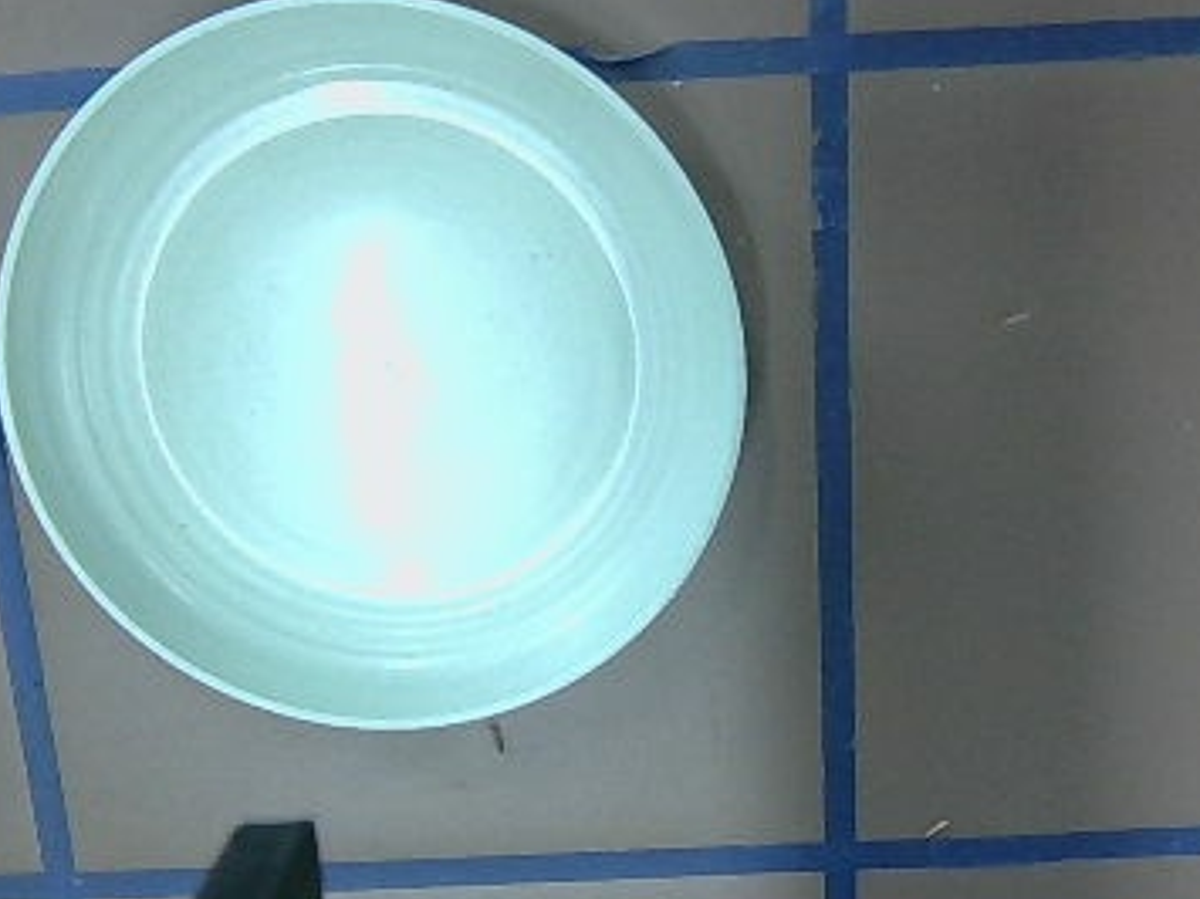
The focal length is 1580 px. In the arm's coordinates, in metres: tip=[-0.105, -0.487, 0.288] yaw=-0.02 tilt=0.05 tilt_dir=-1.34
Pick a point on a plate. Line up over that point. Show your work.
Plate: pixel (370, 353)
Going straight down, the gripper lands at: (736, 361)
Offset right in the image ≈ -0.099 m
Offset up in the image ≈ 0.001 m
Image right, in the arm's axes = (cos(yaw), sin(yaw)) = (cos(-0.02), sin(-0.02)) = (1.000, -0.020)
Image up, in the arm's axes = (-sin(yaw), cos(yaw)) = (0.020, 1.000)
Move = offset right × image right + offset up × image up = -0.099 × (1.000, -0.020) + 0.001 × (0.020, 1.000) = (-0.099, 0.003) m
Goal = tip + move = (-0.105, -0.487) + (-0.099, 0.003) = (-0.204, -0.484) m
Length of the move = √((-0.099)² + 0.003²) = 0.099 m
Lined up before moving (within 0.02 m)? 0.099 ≥ 0.02, so no
